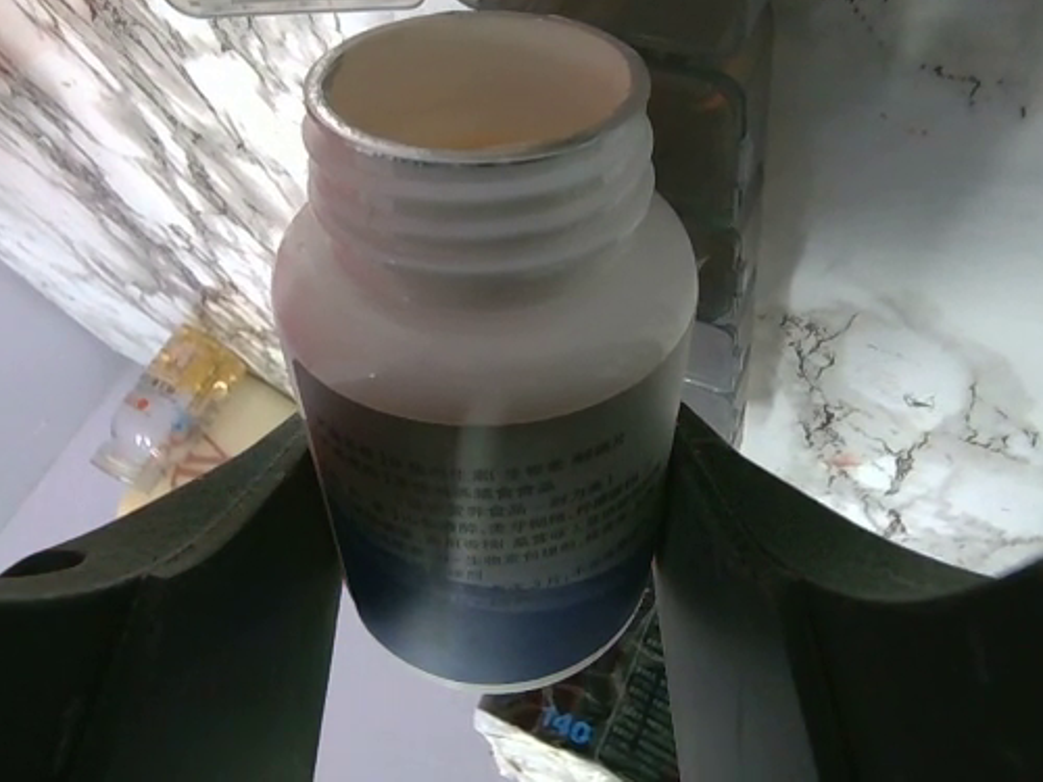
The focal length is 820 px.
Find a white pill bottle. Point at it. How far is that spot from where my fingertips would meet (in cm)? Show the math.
Where the fingertips would meet: at (504, 394), depth ~ 14.9 cm
White pill bottle: at (484, 272), depth ~ 7.8 cm
Ahead = object depth - fingertip depth = 7.8 - 14.9 = -7.1 cm
Right of the fingertips ~ 0.1 cm
Down from the fingertips ~ -2.1 cm
Distance = sqrt(ahead**2 + right**2 + down**2) = sqrt((-7.1)**2 + 0.1**2 + (-2.1)**2) = 7.4 cm
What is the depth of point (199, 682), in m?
0.07
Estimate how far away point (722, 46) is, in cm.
8.9
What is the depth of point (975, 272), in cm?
13.2
